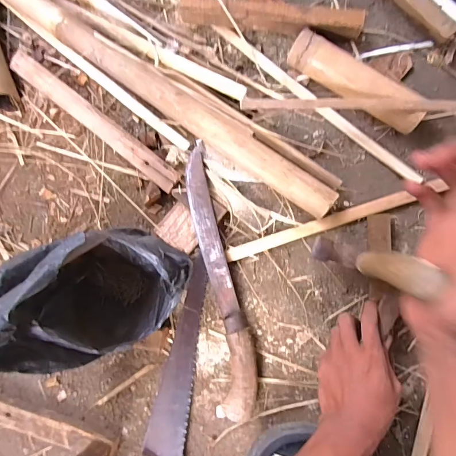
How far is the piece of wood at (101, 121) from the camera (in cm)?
53.6
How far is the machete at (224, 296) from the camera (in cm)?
50.7
